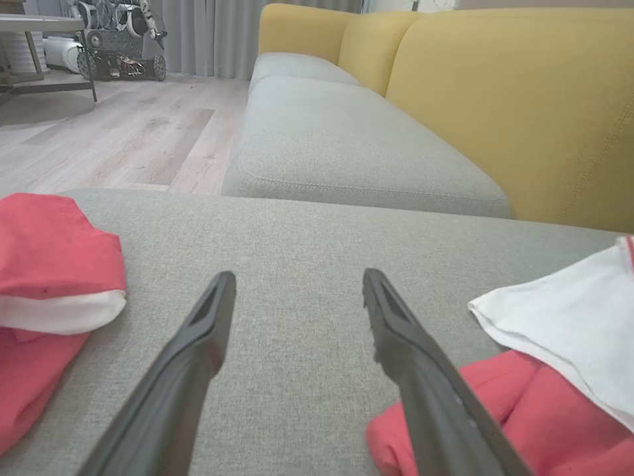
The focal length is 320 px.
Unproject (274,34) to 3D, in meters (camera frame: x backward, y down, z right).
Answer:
(-2.515, -1.574, -0.330)

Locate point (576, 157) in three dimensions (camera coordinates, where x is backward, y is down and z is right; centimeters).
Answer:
(-58.4, -14.1, 45.4)

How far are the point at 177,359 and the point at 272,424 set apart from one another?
0.413 feet

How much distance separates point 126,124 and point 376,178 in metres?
1.67

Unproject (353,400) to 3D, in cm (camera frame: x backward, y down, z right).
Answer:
(-18.8, 9.6, 2.2)

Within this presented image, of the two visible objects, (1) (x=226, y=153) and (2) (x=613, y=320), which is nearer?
(2) (x=613, y=320)

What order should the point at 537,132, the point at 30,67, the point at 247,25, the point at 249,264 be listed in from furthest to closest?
the point at 247,25 → the point at 30,67 → the point at 537,132 → the point at 249,264

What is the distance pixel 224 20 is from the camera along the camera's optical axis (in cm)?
310.2

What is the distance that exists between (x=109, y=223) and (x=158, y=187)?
0.94 m

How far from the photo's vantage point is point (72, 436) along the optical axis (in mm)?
148

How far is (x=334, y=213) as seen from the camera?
1.322 feet

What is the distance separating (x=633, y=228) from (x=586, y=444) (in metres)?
0.65

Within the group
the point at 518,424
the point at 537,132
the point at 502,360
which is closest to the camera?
the point at 518,424

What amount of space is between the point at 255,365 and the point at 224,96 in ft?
9.16

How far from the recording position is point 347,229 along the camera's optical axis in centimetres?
35.9

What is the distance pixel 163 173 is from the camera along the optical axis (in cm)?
126.2

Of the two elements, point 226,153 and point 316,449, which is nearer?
point 316,449

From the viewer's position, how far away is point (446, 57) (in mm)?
1028

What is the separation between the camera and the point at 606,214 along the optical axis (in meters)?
0.60

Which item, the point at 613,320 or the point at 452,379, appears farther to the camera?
the point at 613,320

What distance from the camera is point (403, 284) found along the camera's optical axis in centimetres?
28.1

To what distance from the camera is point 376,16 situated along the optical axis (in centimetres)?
179.7

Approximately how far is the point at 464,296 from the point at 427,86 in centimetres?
104.2
